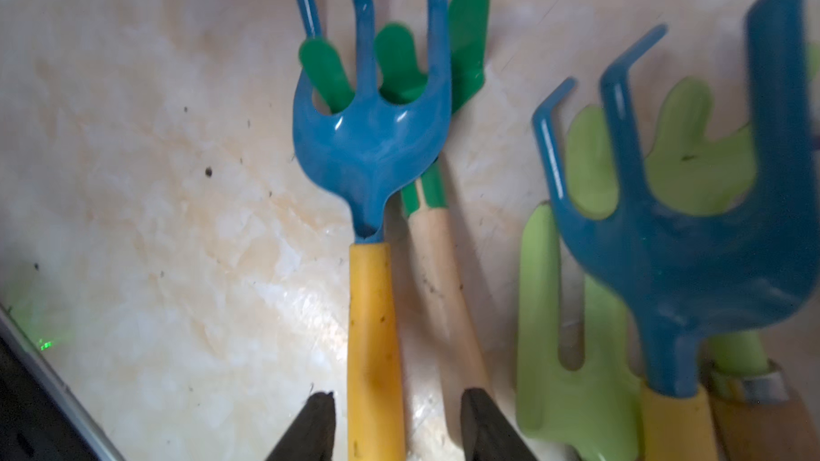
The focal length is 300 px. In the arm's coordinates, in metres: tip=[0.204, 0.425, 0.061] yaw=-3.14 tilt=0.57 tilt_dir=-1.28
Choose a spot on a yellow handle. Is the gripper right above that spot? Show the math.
Yellow handle: at (373, 333)
Going straight down, the gripper lands at: (413, 366)
Error right in the image ≈ -0.013 m
Error up in the image ≈ 0.019 m
Image right, in the arm's axes = (cos(yaw), sin(yaw)) = (cos(-3.14), sin(-3.14)) = (-1.000, -0.002)
Image up, in the arm's axes = (-sin(yaw), cos(yaw)) = (0.002, -1.000)
Move = error right · image right + error up · image up = -0.013 · (-1.000, -0.002) + 0.019 · (0.002, -1.000) = (0.013, -0.019) m
New position = tip + move = (0.204, 0.425) + (0.013, -0.019) = (0.217, 0.406) m
Length of the move = √(0.013² + (-0.019)²) = 0.023 m
Lined up (within 0.02 m)? 0.023 ≥ 0.02, so no
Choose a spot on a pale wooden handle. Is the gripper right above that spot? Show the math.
Pale wooden handle: at (441, 258)
Going straight down, the gripper lands at: (413, 366)
Error right in the image ≈ 0.013 m
Error up in the image ≈ 0.047 m
Image right, in the arm's axes = (cos(yaw), sin(yaw)) = (cos(-3.14), sin(-3.14)) = (-1.000, -0.002)
Image up, in the arm's axes = (-sin(yaw), cos(yaw)) = (0.002, -1.000)
Move = error right · image right + error up · image up = 0.013 · (-1.000, -0.002) + 0.047 · (0.002, -1.000) = (-0.013, -0.047) m
New position = tip + move = (0.204, 0.425) + (-0.013, -0.047) = (0.191, 0.378) m
Length of the move = √((-0.013)² + (-0.047)²) = 0.049 m
Lined up (within 0.02 m)? 0.049 ≥ 0.02, so no
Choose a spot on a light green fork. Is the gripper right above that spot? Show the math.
Light green fork: at (561, 374)
Going straight down, the gripper lands at: (413, 366)
Error right in the image ≈ 0.062 m
Error up in the image ≈ 0.002 m
Image right, in the arm's axes = (cos(yaw), sin(yaw)) = (cos(-3.14), sin(-3.14)) = (-1.000, -0.002)
Image up, in the arm's axes = (-sin(yaw), cos(yaw)) = (0.002, -1.000)
Move = error right · image right + error up · image up = 0.062 · (-1.000, -0.002) + 0.002 · (0.002, -1.000) = (-0.062, -0.002) m
New position = tip + move = (0.204, 0.425) + (-0.062, -0.002) = (0.142, 0.423) m
Length of the move = √((-0.062)² + (-0.002)²) = 0.062 m
Lined up (within 0.02 m)? 0.062 ≥ 0.02, so no
